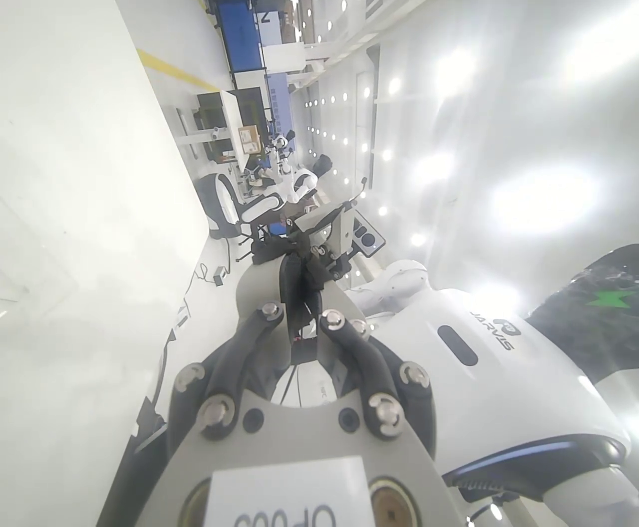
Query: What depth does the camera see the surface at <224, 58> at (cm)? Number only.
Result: 488.8
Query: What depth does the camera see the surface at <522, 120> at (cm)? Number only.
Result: 268.3
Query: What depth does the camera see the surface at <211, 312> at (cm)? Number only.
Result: 219.2
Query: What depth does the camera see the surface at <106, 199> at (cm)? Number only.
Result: 32.3
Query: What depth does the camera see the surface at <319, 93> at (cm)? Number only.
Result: 639.1
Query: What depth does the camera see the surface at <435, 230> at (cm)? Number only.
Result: 425.9
